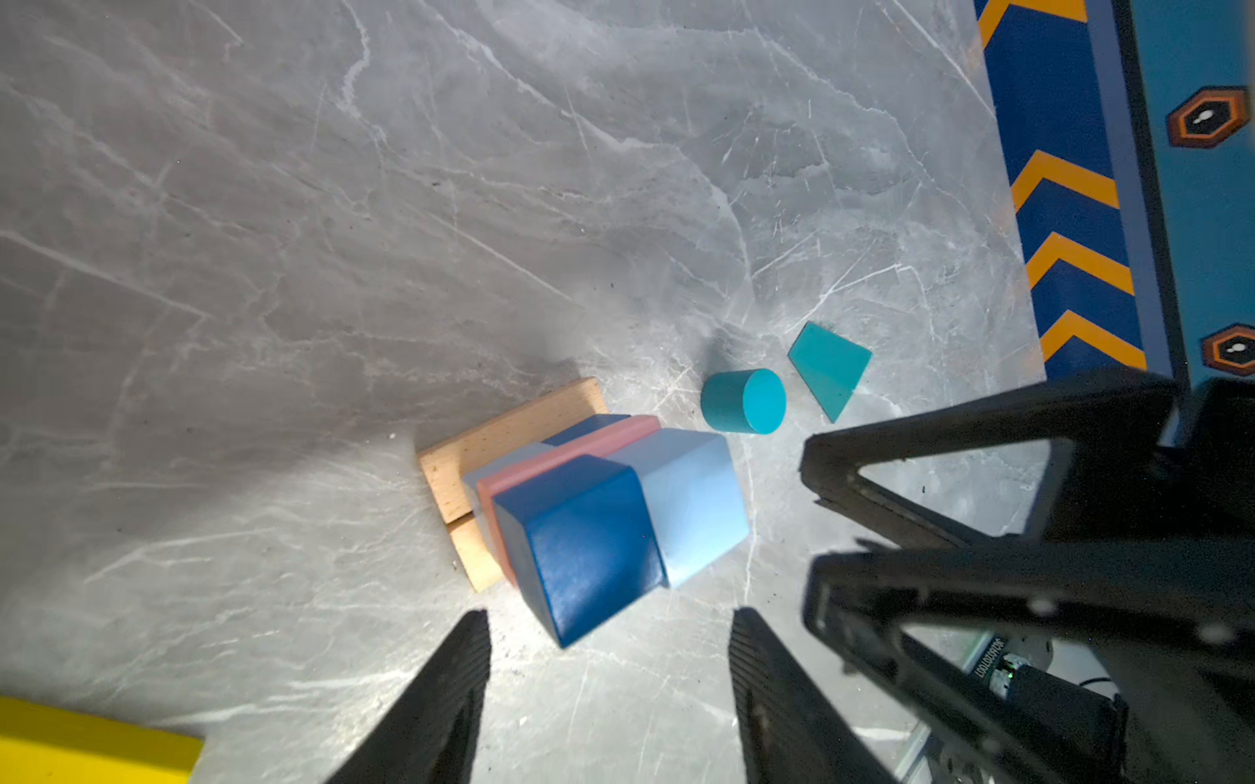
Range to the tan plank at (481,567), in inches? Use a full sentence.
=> The camera sees the tan plank at (481,567) at a depth of 6.4 inches.
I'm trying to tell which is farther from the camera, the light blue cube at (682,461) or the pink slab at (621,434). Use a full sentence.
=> As for the light blue cube at (682,461) and the pink slab at (621,434), the farther away is the pink slab.
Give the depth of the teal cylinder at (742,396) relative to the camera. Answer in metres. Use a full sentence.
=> Seen from the camera, the teal cylinder at (742,396) lies at a depth of 0.208 metres.
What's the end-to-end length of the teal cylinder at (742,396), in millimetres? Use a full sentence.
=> The overall length of the teal cylinder at (742,396) works out to 42 millimetres.
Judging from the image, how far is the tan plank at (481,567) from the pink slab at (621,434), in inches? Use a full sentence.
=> The pink slab at (621,434) lies at a distance from the tan plank at (481,567) of about 2.9 inches.
